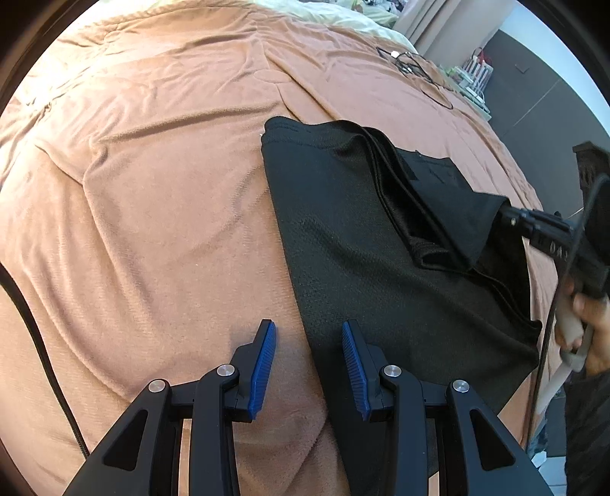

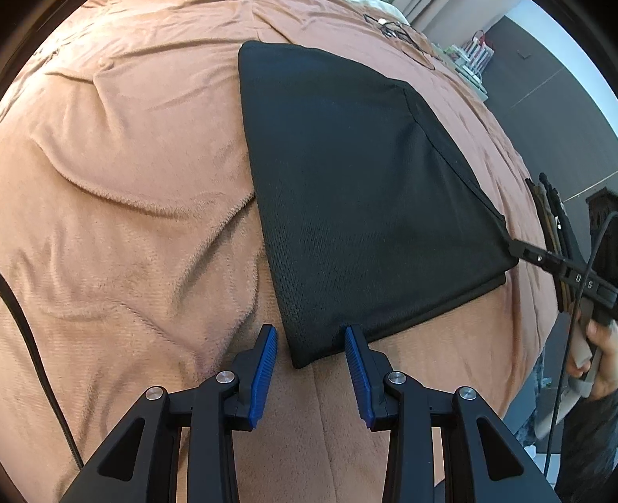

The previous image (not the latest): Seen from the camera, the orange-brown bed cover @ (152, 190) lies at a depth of 129 mm.
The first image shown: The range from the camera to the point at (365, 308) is 133 mm.
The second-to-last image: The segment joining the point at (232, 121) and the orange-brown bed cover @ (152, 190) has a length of 100 mm.
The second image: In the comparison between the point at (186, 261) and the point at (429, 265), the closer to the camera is the point at (186, 261).
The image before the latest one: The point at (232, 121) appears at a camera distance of 177 mm.
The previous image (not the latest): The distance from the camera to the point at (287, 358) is 117 mm.
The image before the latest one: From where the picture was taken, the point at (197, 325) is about 109 mm away.
